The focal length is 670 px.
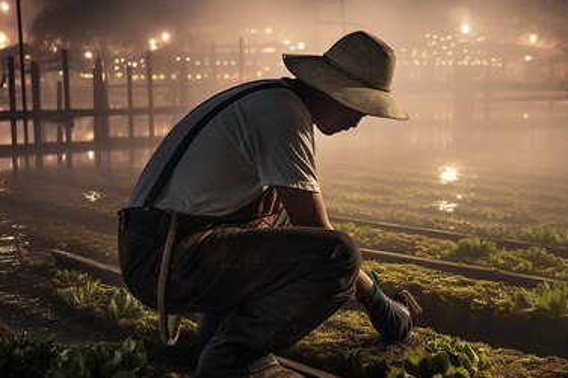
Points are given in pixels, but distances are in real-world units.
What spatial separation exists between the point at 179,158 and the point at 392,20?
222 feet

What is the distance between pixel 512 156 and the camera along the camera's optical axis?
2079 centimetres

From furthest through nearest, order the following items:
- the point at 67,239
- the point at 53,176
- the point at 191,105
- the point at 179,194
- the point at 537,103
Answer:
the point at 537,103 → the point at 191,105 → the point at 53,176 → the point at 67,239 → the point at 179,194

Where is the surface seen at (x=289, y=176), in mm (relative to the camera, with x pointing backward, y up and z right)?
(-3311, 63, 28)

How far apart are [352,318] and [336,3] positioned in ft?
243

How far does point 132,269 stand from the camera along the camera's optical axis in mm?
3758

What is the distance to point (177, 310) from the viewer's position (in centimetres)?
377

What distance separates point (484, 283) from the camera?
20.2ft

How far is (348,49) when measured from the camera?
370 centimetres

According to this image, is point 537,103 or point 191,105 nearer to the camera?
point 191,105

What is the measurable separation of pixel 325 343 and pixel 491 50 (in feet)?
151

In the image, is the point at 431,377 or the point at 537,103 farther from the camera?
the point at 537,103

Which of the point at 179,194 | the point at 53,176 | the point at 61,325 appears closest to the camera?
the point at 179,194

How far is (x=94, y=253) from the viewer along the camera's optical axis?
863cm

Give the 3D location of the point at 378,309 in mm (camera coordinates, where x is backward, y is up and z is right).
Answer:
(-4273, -767, 604)

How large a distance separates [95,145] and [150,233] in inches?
762

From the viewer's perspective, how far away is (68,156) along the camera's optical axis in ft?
67.6

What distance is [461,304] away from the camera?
225 inches

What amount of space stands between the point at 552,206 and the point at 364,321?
311 inches

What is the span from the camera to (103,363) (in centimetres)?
411

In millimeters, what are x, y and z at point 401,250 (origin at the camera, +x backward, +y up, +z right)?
(-8330, -764, 1463)

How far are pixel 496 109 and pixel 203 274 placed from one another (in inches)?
1939
